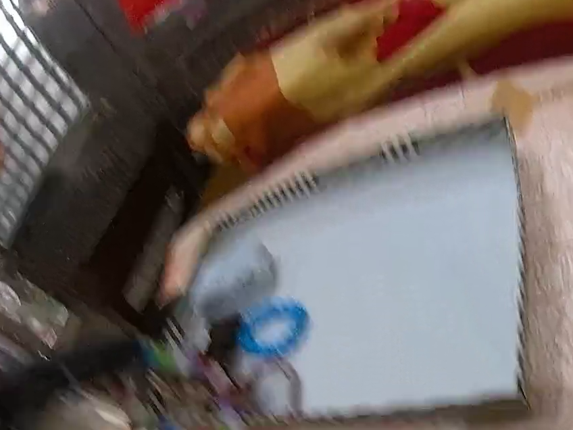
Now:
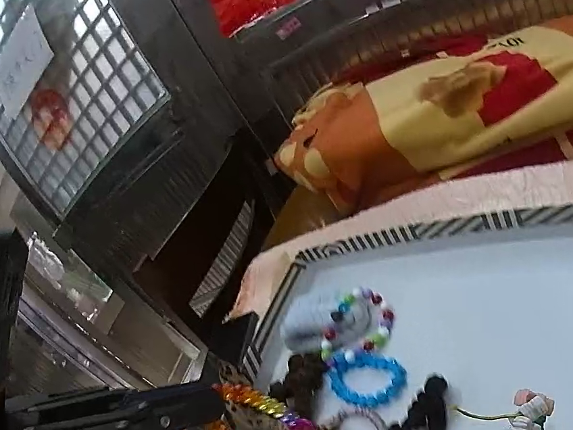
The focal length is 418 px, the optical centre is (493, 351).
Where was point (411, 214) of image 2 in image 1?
[314, 165]
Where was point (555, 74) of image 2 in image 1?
[448, 4]
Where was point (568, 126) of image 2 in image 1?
[467, 52]
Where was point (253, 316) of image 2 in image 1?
[179, 294]
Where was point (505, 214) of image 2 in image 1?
[403, 147]
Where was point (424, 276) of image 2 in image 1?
[329, 221]
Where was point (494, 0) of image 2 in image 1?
out of view
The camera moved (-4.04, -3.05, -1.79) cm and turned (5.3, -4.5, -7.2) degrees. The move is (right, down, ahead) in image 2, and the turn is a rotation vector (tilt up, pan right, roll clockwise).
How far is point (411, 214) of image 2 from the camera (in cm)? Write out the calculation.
Same point in image 1: (314, 165)
Lens distortion: too large to triangulate
Depth by eye ≈ 40.5 cm
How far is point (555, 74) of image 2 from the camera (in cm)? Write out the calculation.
Same point in image 1: (448, 4)
Lens distortion: too large to triangulate
Depth by eye ≈ 34.6 cm
